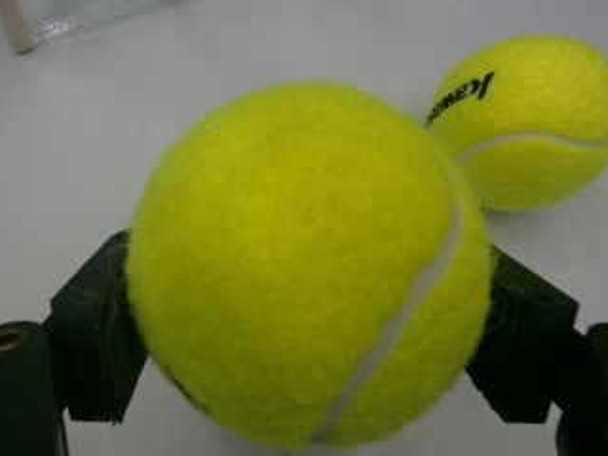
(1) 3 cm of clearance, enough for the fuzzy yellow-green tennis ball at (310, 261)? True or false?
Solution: False.
